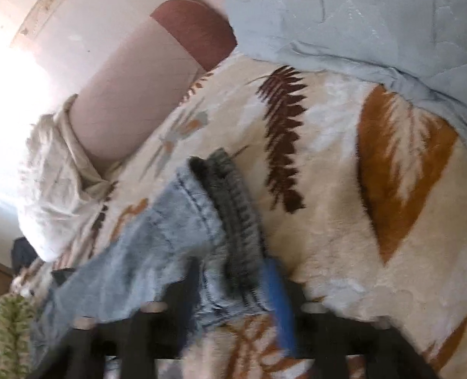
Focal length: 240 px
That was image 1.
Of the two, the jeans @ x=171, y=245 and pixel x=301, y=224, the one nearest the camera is pixel x=301, y=224.
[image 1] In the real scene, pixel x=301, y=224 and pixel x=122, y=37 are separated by 0.771 meters, point to point.
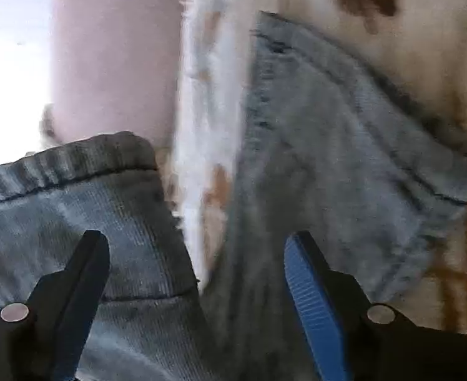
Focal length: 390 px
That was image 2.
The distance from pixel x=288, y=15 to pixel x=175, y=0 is 0.315 meters.
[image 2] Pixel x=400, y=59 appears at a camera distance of 0.137 meters.
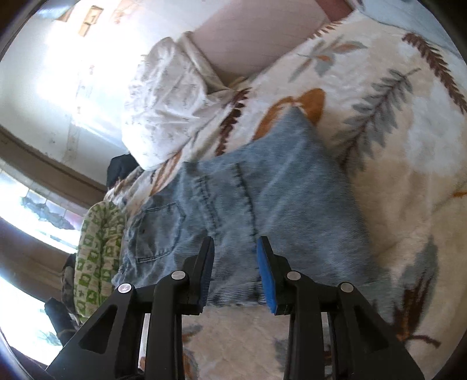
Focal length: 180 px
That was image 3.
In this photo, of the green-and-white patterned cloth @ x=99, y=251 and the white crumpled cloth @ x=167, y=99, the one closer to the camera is the white crumpled cloth.
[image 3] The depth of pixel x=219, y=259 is 0.185 meters.
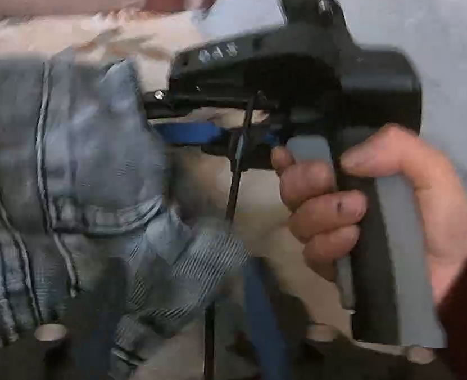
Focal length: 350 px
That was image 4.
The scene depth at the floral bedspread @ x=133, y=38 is 0.433 meters.
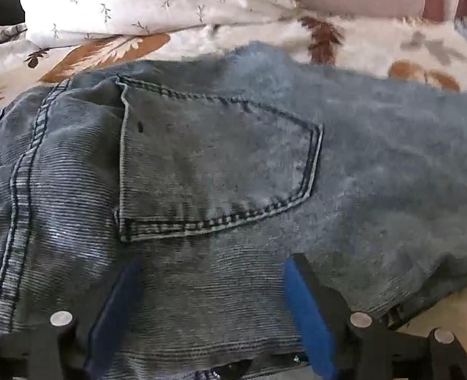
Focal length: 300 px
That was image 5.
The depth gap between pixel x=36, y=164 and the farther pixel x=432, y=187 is 0.048 meters.
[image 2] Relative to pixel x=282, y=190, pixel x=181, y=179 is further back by 0.264 meters.
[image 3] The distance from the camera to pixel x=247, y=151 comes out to 0.238 meters.
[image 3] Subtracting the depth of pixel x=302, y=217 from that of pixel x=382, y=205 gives -0.043 meters.
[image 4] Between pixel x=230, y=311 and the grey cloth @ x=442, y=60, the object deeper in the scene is the grey cloth @ x=442, y=60.
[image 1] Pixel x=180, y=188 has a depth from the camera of 0.197 meters.
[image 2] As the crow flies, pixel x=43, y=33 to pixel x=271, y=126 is 0.693 meters.
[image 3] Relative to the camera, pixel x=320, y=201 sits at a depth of 0.138 meters.
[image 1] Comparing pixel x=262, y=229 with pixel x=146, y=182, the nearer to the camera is pixel x=262, y=229.
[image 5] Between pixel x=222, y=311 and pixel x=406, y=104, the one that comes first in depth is pixel x=222, y=311.
